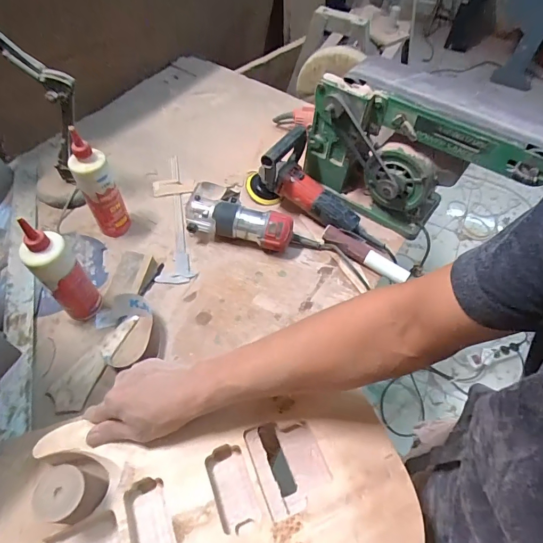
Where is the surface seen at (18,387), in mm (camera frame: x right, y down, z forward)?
(-401, 183, 606)

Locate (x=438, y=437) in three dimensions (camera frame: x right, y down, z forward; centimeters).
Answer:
(27.9, 27.7, 63.9)

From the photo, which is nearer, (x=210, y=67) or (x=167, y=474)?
(x=167, y=474)

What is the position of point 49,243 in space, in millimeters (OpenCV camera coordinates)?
(-324, -42, 558)

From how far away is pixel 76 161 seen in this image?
0.66 meters

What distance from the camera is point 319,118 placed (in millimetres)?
755

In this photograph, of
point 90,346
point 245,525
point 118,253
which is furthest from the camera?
point 118,253

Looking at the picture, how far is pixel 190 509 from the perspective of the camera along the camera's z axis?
0.39 m

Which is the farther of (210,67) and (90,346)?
(210,67)

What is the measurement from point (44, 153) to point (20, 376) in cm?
47.2

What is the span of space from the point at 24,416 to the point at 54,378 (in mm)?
67

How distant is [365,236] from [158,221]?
44.7cm

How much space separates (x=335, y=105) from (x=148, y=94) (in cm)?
60.6

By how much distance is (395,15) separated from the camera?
1.47 meters

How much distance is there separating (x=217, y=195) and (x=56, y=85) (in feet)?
1.18

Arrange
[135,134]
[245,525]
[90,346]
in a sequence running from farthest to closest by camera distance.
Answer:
[135,134] → [90,346] → [245,525]

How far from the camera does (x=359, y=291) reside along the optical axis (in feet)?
2.47

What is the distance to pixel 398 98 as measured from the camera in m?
0.67

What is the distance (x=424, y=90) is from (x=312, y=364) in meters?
0.58

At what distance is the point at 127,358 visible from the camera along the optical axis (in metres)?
0.65

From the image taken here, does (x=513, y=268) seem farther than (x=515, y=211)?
No

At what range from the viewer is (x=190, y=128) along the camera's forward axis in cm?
105.7

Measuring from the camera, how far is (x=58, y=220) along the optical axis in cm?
80.8
